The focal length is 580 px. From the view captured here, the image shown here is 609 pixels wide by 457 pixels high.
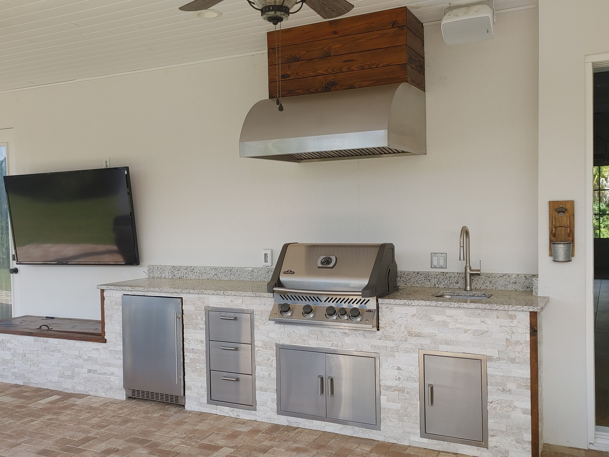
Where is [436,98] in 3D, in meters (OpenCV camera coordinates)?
(0.84, -0.82, 3.73)

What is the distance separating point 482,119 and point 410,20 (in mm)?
744

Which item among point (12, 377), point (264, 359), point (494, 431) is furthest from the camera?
point (12, 377)

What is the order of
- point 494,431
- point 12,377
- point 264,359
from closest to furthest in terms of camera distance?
point 494,431
point 264,359
point 12,377

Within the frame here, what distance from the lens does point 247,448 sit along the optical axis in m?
3.26

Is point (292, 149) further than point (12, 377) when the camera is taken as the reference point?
No

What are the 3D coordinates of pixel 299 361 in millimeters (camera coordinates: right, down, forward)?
(-32, 810, 3532)

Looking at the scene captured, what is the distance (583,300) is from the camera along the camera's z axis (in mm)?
3239

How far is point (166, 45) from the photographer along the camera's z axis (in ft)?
13.3

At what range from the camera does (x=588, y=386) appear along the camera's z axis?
3269 millimetres

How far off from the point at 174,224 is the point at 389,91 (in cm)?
218

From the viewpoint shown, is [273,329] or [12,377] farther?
[12,377]

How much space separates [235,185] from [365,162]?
3.44 feet

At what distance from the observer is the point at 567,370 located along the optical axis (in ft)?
10.8

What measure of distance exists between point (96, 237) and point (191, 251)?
890mm

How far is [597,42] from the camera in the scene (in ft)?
10.5

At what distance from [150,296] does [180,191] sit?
3.21 feet

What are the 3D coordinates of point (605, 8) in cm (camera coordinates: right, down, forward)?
(160, -117, 317)

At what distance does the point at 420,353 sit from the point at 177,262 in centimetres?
223

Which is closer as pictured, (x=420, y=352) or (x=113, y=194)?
(x=420, y=352)

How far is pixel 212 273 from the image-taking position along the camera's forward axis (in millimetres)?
4491

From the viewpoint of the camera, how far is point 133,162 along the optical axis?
15.7ft

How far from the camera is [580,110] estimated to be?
10.5 ft
